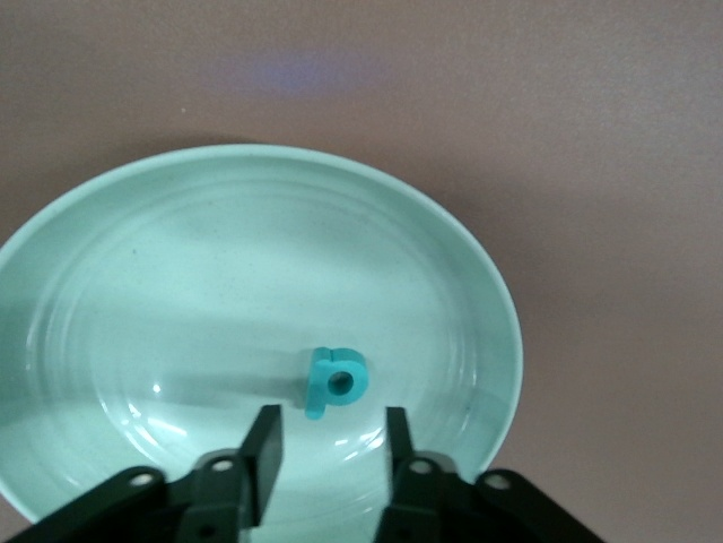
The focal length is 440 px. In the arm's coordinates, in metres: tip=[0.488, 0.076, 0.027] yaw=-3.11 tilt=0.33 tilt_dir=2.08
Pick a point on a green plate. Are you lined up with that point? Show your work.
Green plate: at (136, 261)
Going straight down, the gripper lands at: (330, 398)
Error right in the picture ≈ -0.066 m
Error up in the picture ≈ 0.064 m
Picture right, in the arm's axes = (cos(yaw), sin(yaw)) = (cos(-3.11), sin(-3.11)) = (-1.000, -0.032)
Picture up, in the arm's axes = (-sin(yaw), cos(yaw)) = (0.032, -1.000)
Move = error right · picture right + error up · picture up = -0.066 · (-1.000, -0.032) + 0.064 · (0.032, -1.000) = (0.068, -0.062) m
Goal = tip + move = (0.488, 0.076) + (0.068, -0.062) = (0.556, 0.014) m
Distance to move = √(0.068² + (-0.062)²) = 0.092 m
Lined up (within 0.02 m)? 0.092 ≥ 0.02, so no
